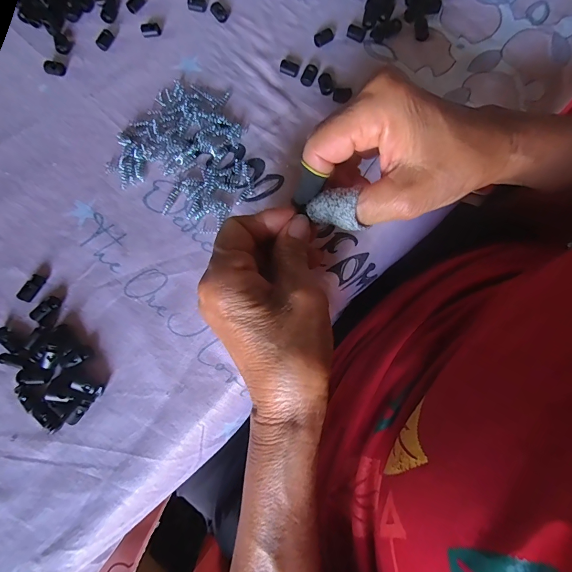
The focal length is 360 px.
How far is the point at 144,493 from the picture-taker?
0.785ft

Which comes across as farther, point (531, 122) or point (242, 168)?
point (242, 168)

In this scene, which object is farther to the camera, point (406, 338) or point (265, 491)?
point (406, 338)

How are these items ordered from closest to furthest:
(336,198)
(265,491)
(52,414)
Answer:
(265,491) < (336,198) < (52,414)

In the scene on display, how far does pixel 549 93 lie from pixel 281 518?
393 millimetres

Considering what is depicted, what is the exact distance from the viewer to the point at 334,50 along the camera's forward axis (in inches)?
11.94

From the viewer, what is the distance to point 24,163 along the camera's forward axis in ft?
0.943

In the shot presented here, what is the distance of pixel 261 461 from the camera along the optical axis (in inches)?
7.07

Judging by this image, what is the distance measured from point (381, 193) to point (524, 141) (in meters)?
0.087

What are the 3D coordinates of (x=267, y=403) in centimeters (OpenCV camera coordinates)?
(-1.0, 6.0, 18.1)

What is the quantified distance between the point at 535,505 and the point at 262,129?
28.2cm

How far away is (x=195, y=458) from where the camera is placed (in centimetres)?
25.8

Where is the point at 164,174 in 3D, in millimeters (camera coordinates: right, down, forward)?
(-96, -88, 282)

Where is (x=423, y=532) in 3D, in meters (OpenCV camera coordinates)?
(0.058, 0.105, 0.152)

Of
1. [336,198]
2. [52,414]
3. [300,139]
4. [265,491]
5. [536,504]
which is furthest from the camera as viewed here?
[300,139]

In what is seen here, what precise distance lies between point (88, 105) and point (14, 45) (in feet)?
0.302

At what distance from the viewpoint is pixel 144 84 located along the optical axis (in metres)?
0.300

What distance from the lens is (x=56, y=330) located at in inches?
10.09

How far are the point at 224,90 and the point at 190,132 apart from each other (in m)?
0.048

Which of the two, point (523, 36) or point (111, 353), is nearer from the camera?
point (111, 353)

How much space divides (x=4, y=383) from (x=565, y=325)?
349 millimetres

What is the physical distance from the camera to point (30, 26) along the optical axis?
311 millimetres

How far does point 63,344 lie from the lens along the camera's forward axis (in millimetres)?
254
